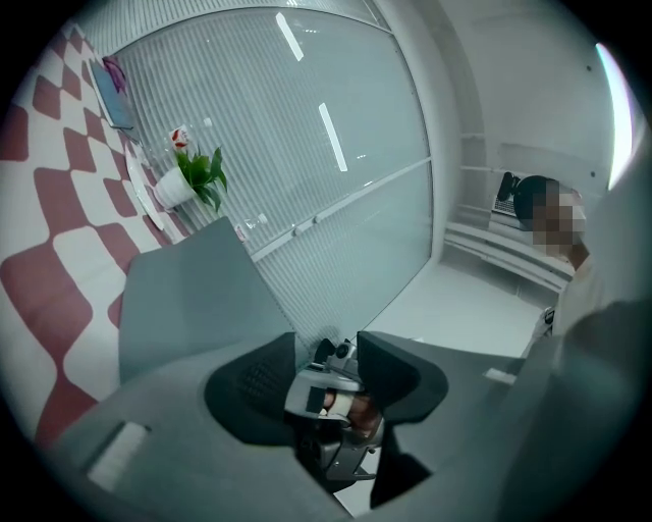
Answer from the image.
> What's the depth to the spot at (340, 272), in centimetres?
89.1 cm.
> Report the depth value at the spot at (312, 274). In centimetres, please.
About 78.5 cm.
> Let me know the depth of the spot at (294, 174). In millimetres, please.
Its depth is about 565 mm.
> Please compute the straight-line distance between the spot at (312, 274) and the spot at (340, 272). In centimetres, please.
About 18.9 cm apart.
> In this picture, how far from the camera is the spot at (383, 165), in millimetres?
Approximately 786 mm.
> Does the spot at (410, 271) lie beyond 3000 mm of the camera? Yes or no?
No.
